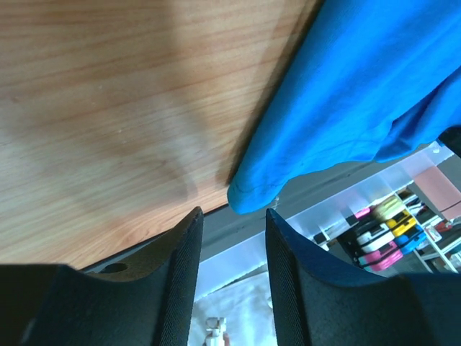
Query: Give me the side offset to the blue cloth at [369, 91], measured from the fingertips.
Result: Right: 5.7 cm.
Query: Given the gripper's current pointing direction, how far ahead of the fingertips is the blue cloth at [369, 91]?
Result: 2.1 cm.
